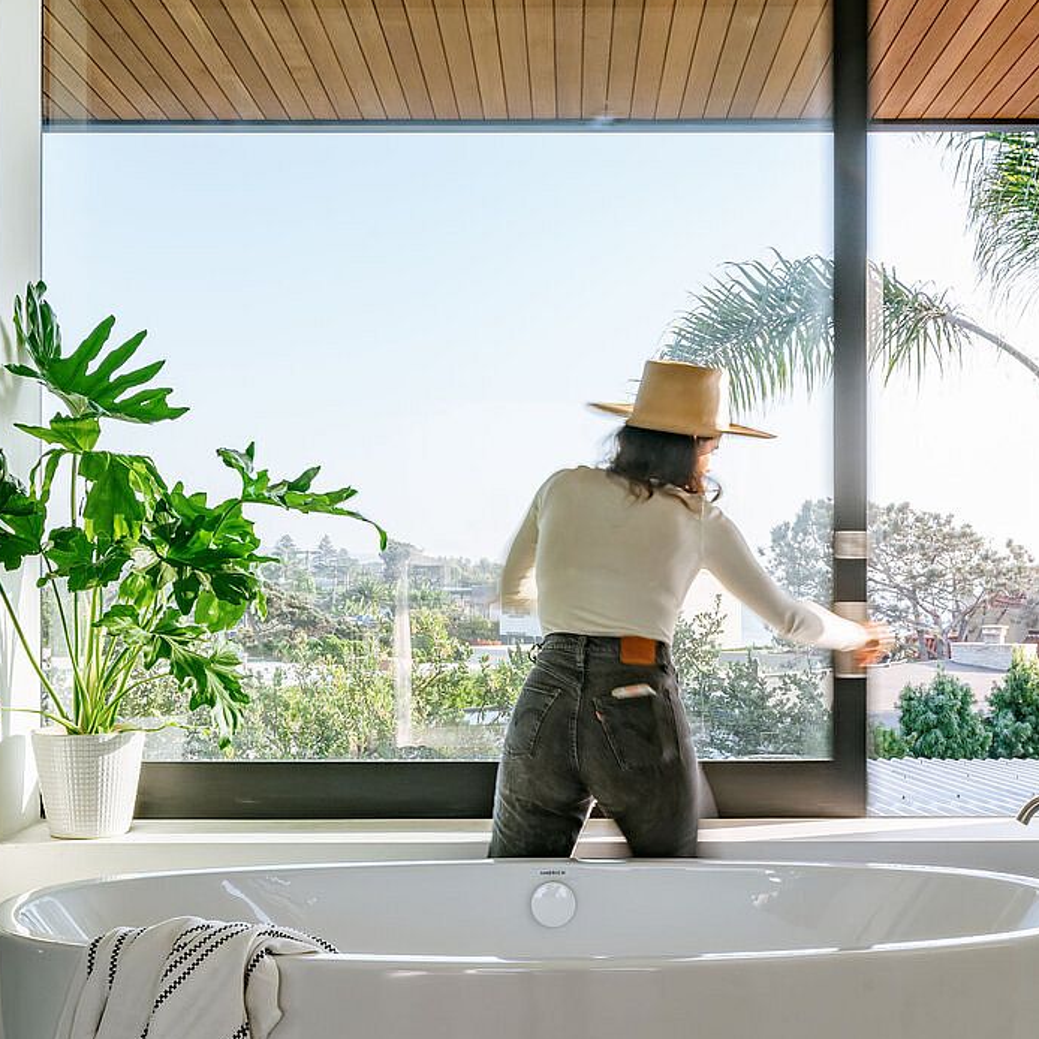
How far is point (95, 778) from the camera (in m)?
3.076
